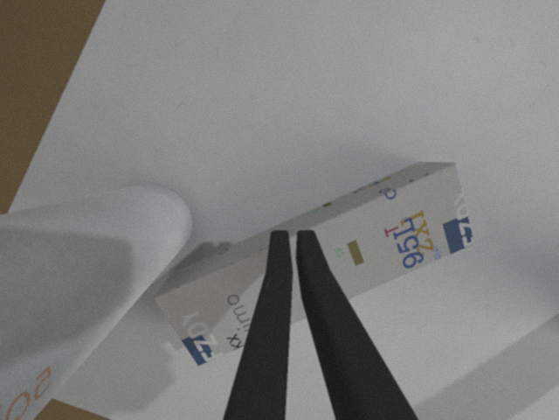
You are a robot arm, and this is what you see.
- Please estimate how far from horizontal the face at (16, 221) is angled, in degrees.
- around 90°
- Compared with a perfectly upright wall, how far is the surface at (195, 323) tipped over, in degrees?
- around 90°
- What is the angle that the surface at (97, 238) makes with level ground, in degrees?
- around 90°
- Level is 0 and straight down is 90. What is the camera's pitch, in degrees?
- around 77°
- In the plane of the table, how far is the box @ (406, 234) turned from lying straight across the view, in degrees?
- around 24°
